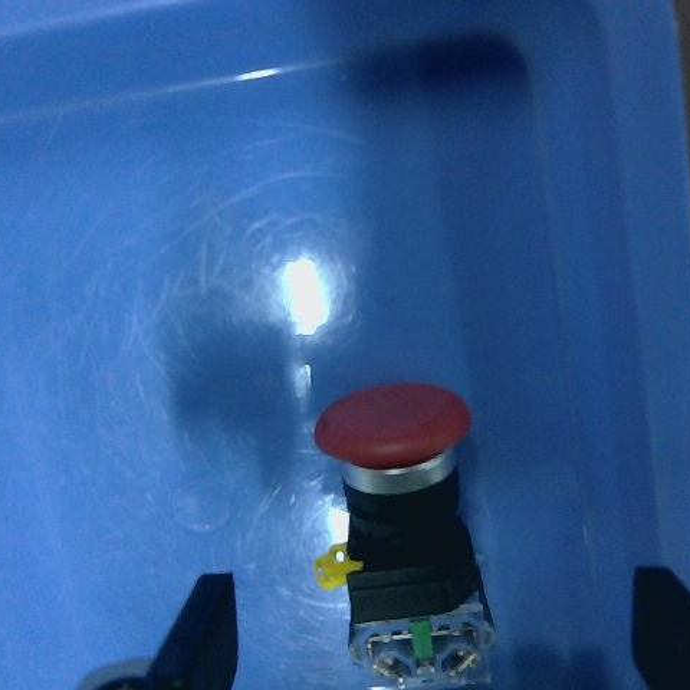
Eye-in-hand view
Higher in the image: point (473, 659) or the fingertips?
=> the fingertips
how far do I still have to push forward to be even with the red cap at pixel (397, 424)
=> 7 mm
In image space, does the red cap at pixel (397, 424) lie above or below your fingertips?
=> above
